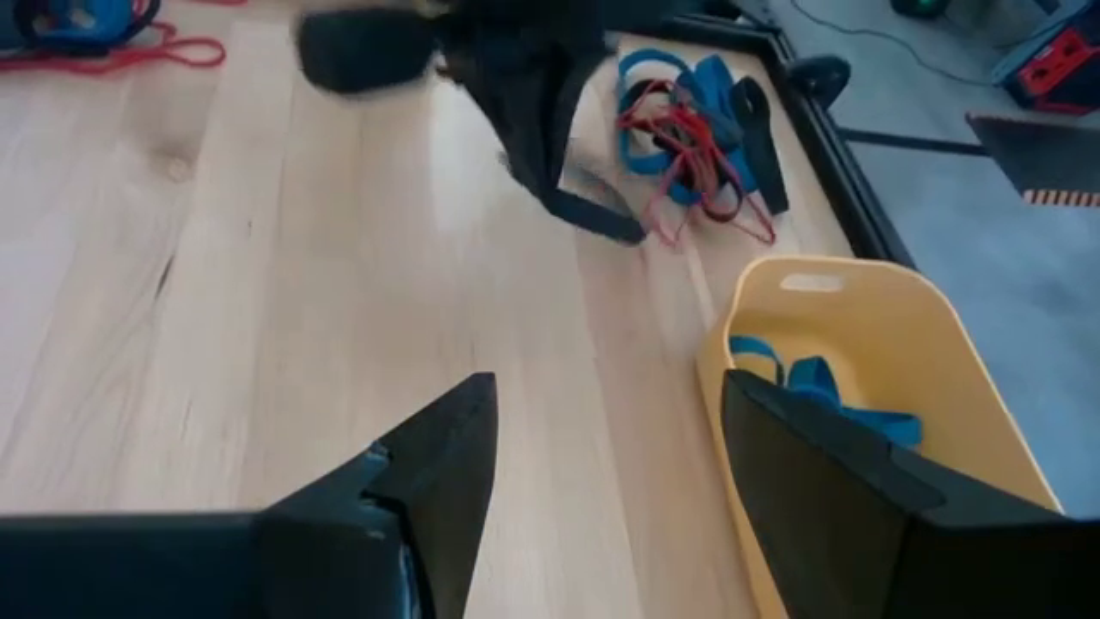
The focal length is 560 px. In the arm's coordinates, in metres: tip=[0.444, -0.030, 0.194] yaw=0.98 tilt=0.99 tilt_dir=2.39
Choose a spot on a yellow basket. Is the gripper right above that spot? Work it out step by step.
Yellow basket: at (856, 312)
Where the gripper would land: (471, 573)
Error right in the picture ≈ 0.224 m
Error up in the picture ≈ 0.150 m
Picture right, in the arm's axes = (cos(yaw), sin(yaw)) = (cos(0.98), sin(0.98)) = (0.557, 0.830)
Picture up, in the arm's axes = (-sin(yaw), cos(yaw)) = (-0.830, 0.557)
Move = error right × picture right + error up × picture up = 0.224 × (0.557, 0.830) + 0.150 × (-0.830, 0.557) = (0.000, 0.269) m
Goal = tip + move = (0.444, -0.030) + (0.000, 0.269) = (0.444, 0.239) m
Length of the move = √(0.000² + 0.269²) = 0.269 m
Lined up (within 0.02 m)? 0.269 ≥ 0.02, so no
